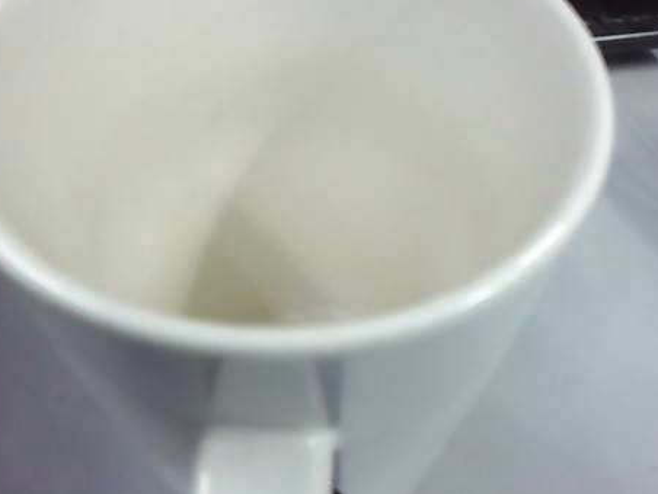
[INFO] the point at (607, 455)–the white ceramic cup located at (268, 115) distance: 0.151 m
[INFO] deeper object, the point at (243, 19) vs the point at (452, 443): the point at (452, 443)
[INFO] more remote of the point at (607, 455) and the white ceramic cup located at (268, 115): the point at (607, 455)
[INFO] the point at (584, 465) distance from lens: 0.203 m
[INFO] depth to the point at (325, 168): 0.152 m
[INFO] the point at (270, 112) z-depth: 0.143 m
